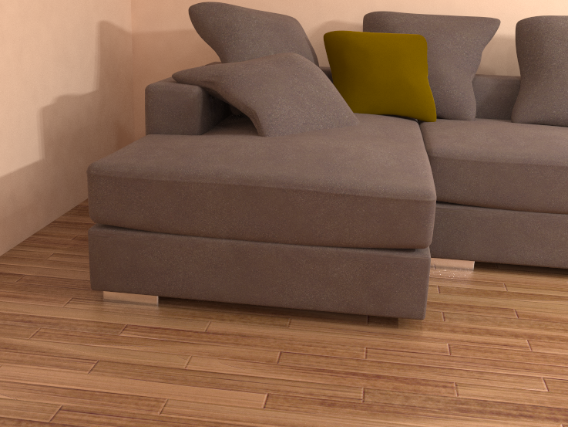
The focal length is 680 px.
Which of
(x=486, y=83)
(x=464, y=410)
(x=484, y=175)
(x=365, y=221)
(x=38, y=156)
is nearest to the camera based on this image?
(x=464, y=410)

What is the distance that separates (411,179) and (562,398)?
864 mm

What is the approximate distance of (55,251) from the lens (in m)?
3.14

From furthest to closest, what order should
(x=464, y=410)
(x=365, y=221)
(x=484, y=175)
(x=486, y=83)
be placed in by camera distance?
(x=486, y=83) > (x=484, y=175) > (x=365, y=221) > (x=464, y=410)

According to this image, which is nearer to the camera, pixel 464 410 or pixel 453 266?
pixel 464 410

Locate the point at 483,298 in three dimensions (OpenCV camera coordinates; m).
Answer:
(0.82, 0.35, 2.79)

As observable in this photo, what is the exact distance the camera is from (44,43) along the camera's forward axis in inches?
130

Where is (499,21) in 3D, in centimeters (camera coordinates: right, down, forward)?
(120, -107, 378)

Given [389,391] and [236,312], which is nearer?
[389,391]

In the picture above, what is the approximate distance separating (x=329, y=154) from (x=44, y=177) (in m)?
1.59

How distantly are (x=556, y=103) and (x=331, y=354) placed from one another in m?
1.99

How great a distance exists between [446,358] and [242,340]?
701mm

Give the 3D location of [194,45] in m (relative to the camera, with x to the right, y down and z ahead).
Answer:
(-0.58, -1.08, 4.39)

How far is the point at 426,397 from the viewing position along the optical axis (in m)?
2.09

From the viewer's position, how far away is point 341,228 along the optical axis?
7.88 ft

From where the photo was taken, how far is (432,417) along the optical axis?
1989 mm

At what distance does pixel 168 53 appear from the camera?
14.5 ft

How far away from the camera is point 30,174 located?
3.27m

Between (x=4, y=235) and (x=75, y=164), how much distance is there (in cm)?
77

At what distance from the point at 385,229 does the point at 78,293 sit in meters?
1.24

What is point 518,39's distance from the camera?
3688 millimetres

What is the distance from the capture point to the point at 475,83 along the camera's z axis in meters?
3.76

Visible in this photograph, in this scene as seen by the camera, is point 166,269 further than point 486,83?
No
